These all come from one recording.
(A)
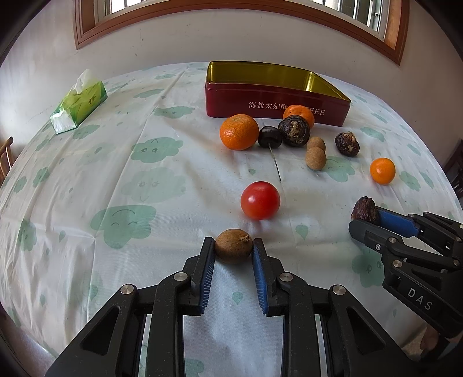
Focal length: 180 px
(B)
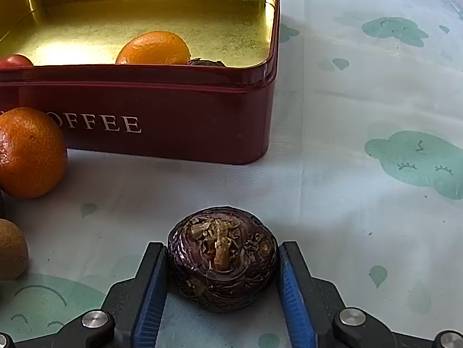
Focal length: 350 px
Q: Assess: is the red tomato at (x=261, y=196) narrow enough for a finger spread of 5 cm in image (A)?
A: Yes
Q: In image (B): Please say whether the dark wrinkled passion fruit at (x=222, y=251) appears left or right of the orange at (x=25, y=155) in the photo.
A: Right
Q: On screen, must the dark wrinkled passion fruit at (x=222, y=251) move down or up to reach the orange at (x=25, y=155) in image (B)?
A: Up
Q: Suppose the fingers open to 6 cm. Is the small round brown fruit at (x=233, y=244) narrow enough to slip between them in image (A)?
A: Yes
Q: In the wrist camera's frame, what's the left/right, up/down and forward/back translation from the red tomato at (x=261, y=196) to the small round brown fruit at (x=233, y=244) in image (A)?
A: 2.0 cm to the left, 2.9 cm down, 2.0 cm back
